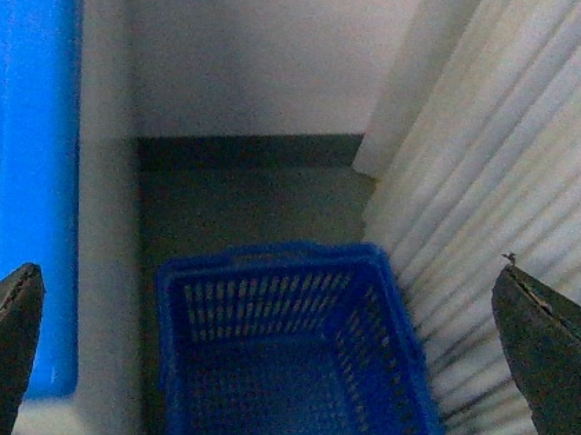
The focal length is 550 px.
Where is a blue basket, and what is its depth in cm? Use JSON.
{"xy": [293, 373], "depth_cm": 81.2}
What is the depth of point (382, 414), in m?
0.714
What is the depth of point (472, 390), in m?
0.632
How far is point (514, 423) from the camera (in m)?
0.564
